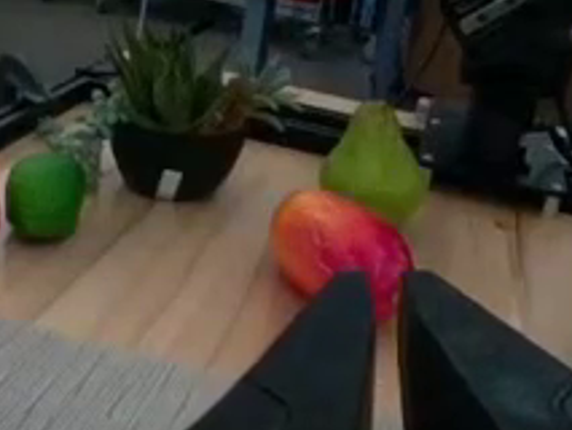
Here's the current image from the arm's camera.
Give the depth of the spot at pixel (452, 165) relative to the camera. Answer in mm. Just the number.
726
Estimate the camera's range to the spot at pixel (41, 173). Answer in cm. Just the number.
52.5
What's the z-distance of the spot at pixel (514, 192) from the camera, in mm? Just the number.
721
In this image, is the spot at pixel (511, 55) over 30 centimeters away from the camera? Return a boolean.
True
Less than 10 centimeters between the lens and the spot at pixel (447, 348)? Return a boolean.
True
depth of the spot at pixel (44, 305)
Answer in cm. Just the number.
47.3
